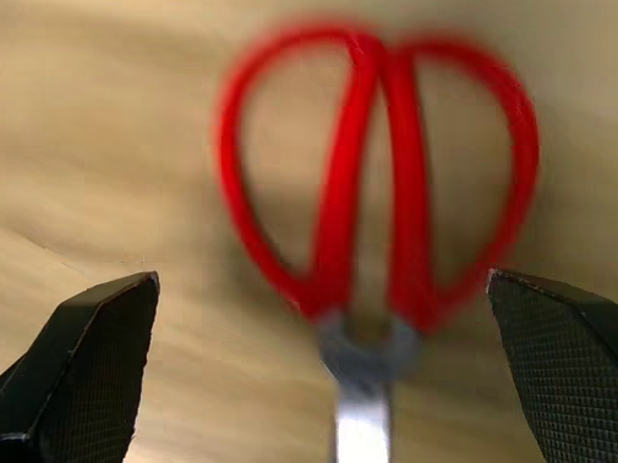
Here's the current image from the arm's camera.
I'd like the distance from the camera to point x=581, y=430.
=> 0.073 metres
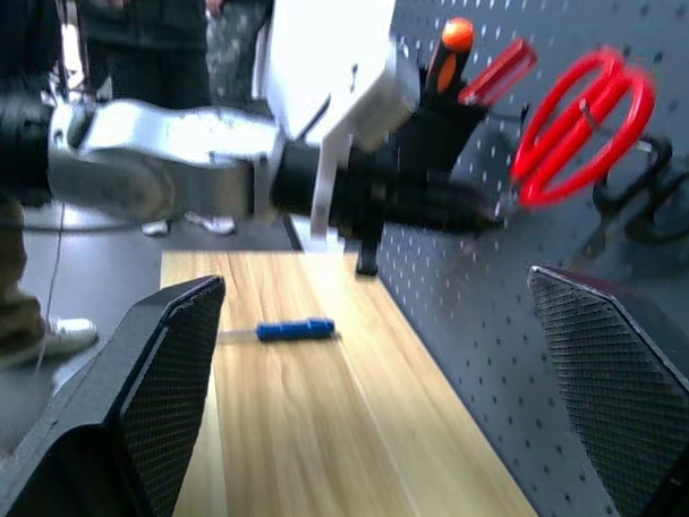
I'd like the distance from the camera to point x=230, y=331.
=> 0.476 metres
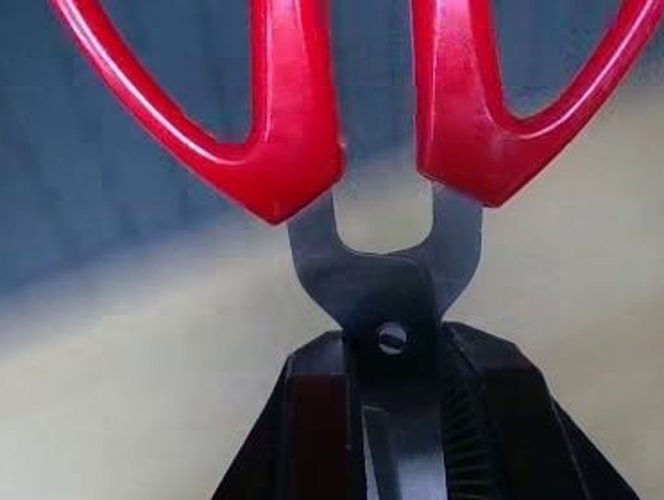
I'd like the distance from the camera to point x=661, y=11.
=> 0.082 metres
